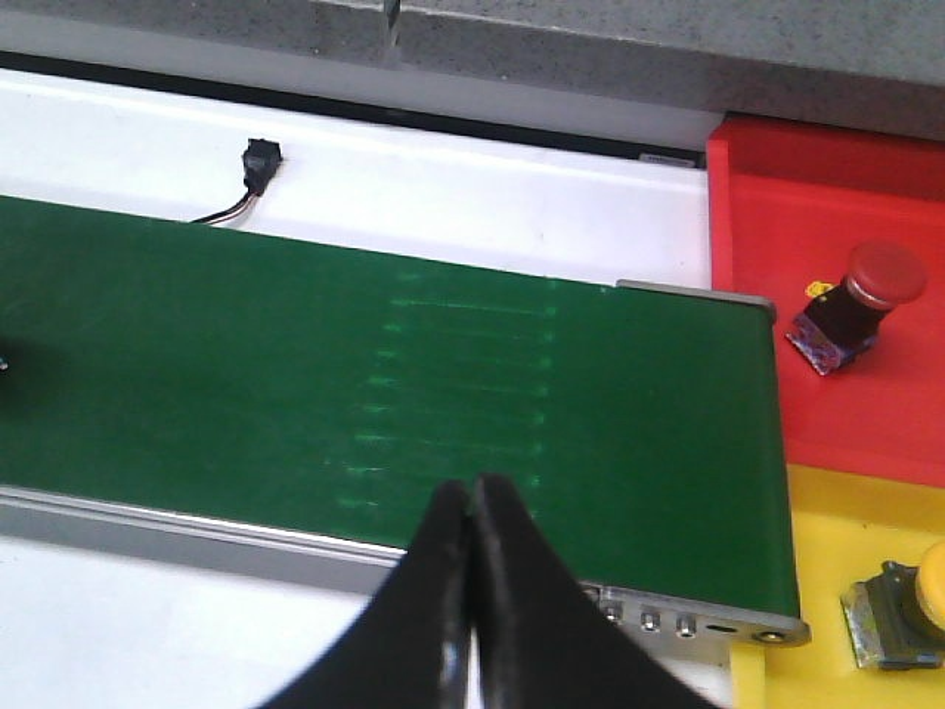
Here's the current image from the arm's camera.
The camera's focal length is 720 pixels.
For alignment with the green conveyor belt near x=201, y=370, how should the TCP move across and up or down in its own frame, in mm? left 125 millimeters, down 60 millimeters
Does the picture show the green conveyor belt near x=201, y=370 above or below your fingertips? above
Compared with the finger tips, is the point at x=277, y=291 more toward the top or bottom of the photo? top
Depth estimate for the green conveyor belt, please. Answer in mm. 335 millimeters
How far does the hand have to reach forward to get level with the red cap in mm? 251 millimeters
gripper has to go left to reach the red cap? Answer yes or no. no
